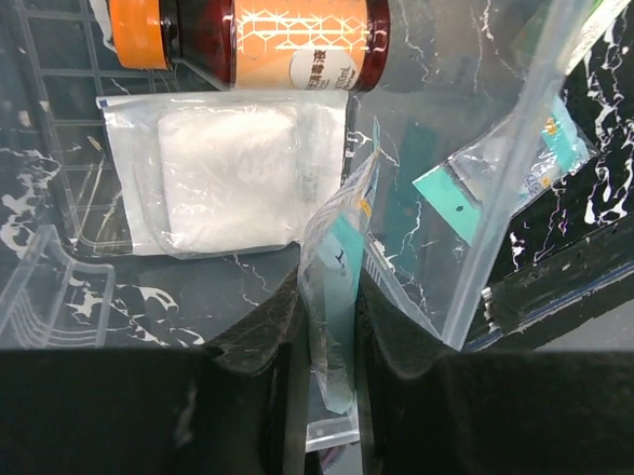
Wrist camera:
fingertips nearer the teal packet located at column 332, row 250 or the orange-capped brown bottle: The teal packet.
